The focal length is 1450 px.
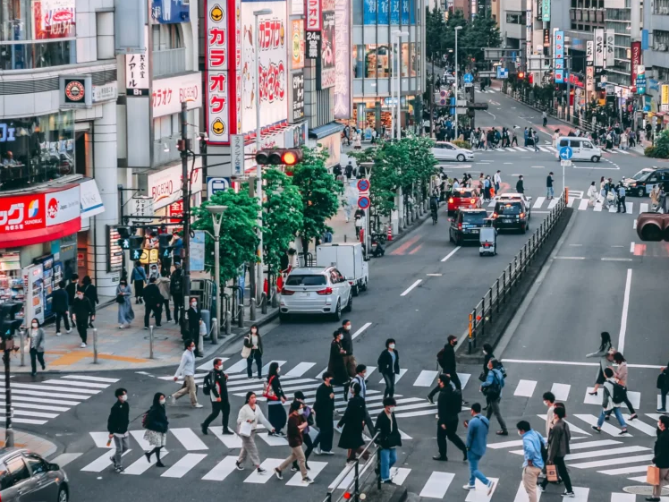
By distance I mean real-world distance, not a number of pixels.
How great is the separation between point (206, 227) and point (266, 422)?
16.4 m

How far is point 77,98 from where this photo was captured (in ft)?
154

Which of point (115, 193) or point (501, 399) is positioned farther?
point (115, 193)

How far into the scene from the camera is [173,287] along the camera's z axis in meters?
45.4

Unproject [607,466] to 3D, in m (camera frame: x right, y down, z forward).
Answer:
(5.54, 4.38, 29.26)

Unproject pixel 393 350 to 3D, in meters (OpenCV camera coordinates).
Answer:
(1.42, 2.41, 35.18)

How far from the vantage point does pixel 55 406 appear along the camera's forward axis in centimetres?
3495

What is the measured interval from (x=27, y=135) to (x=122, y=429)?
1878 centimetres

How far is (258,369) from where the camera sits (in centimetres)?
3825

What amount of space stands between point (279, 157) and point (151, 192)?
16.7m

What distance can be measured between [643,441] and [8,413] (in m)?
13.7

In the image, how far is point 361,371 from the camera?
33.0 metres

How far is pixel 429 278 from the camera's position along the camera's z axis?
57.3 m

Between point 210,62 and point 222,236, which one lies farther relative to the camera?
point 210,62

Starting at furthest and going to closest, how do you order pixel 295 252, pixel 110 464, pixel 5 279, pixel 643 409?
pixel 295 252, pixel 5 279, pixel 643 409, pixel 110 464

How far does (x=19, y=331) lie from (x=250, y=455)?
1477 centimetres

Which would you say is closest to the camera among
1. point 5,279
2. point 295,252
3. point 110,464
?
point 110,464

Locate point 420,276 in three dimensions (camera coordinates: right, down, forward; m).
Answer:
(3.46, 1.00, 58.10)

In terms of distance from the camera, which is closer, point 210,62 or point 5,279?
point 5,279

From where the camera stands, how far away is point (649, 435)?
3218cm

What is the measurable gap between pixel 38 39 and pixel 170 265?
351 inches

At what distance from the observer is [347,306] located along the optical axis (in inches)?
1924

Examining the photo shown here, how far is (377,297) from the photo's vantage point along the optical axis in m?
52.3
